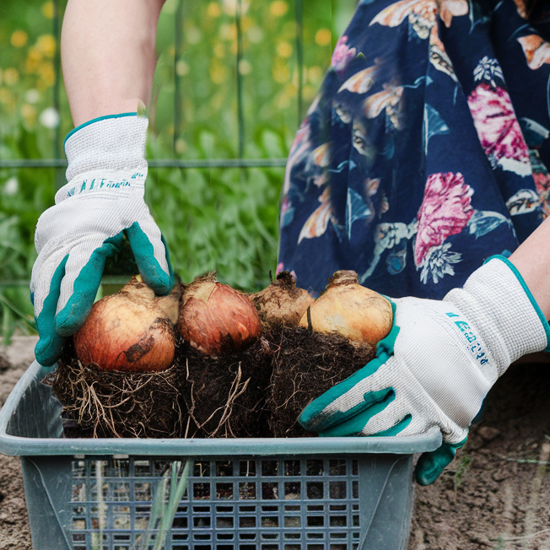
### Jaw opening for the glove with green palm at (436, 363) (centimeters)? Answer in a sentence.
To fit around the glove with green palm at (436, 363), the fingers should spread 10.9 centimeters.

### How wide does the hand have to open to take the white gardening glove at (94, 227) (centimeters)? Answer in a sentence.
Width-wise, the white gardening glove at (94, 227) comes in at 10.9 centimeters.

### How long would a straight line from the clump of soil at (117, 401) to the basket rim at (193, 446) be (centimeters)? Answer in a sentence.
The basket rim at (193, 446) lies at a distance from the clump of soil at (117, 401) of about 9.3 centimeters.

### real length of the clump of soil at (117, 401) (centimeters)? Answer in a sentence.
Tip to tip, the clump of soil at (117, 401) measures about 10.1 centimeters.

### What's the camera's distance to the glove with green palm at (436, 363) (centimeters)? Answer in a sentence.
Along the camera's viewing axis, the glove with green palm at (436, 363) is 111.2 centimeters out.

